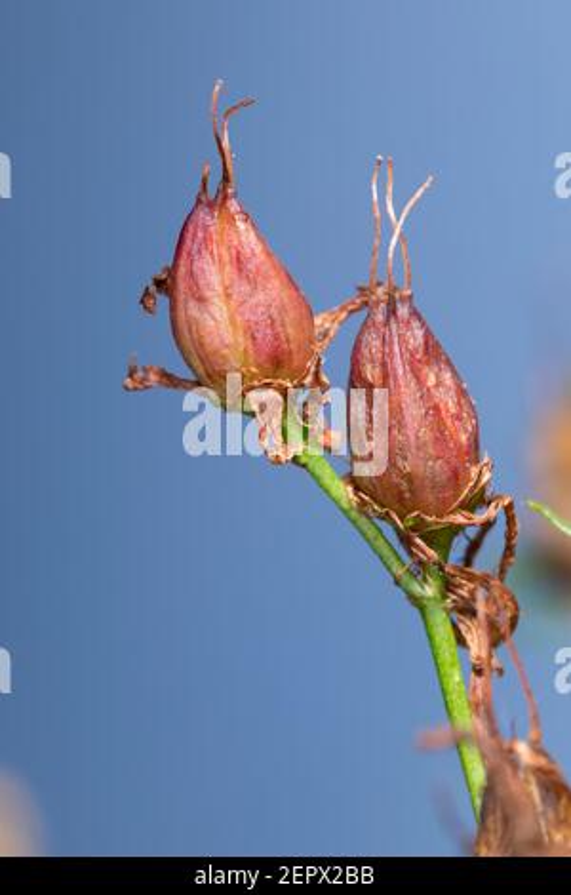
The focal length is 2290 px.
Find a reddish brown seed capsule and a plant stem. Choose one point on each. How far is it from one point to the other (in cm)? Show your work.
Reddish brown seed capsule: pixel (412, 398), depth ≈ 8.1 cm
Plant stem: pixel (425, 606), depth ≈ 8.2 cm
Offset across the image ≈ 0.7 cm
Depth offset = 8.2 - 8.1 = 0.1 cm
Straight-line distance = √(offset across the image² + depth offset²) = √(0.7² + 0.1²) = 0.7 cm
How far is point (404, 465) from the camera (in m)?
0.081
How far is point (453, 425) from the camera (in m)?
0.081
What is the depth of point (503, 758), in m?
0.068
